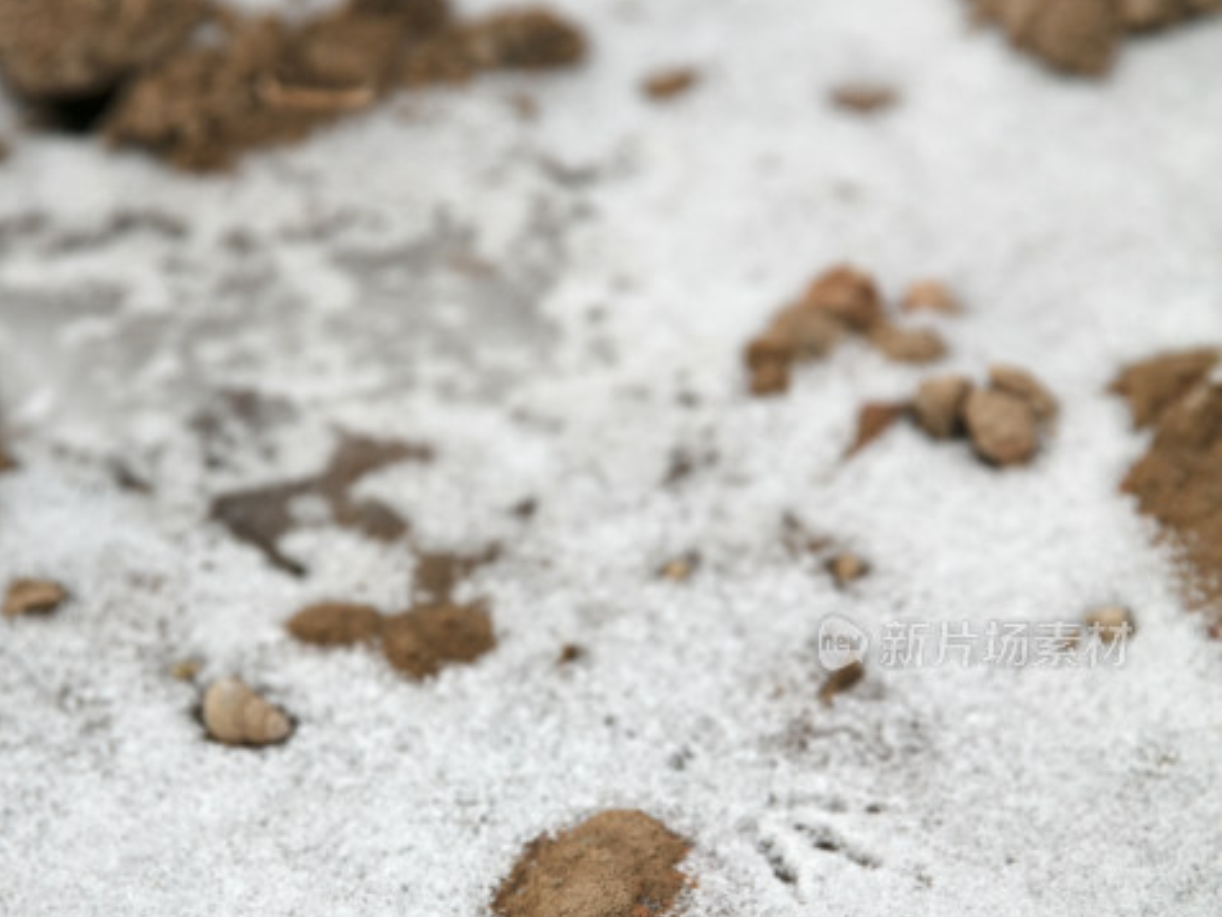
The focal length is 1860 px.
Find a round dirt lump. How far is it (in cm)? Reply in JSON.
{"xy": [591, 890], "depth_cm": 51.4}
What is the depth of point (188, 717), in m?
0.566
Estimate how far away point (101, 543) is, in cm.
61.3
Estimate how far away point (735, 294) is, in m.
0.681
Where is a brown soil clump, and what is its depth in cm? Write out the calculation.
Location: (399, 633)
Edge pixels: (286, 625), (494, 640)
Apparent size = √((494 - 286)² + (640 - 625)²) = 209 px
Real size ≈ 6.5 cm
Distance from the camera = focal length × real size / apparent size = 1860 × 6.5 / 209 = 57.8 cm
